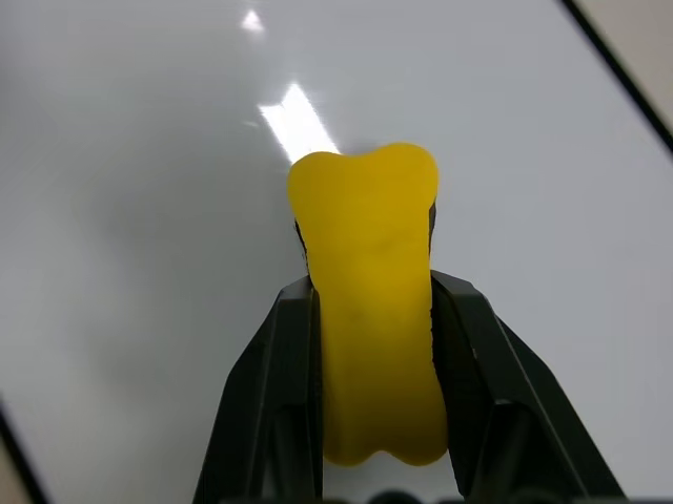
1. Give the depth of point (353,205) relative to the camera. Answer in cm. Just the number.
8.8
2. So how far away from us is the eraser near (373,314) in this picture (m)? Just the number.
0.080
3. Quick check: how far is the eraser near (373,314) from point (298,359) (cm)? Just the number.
2.1
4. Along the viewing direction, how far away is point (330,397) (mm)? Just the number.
82
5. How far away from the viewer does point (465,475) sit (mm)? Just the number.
71
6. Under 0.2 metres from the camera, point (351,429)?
Yes.
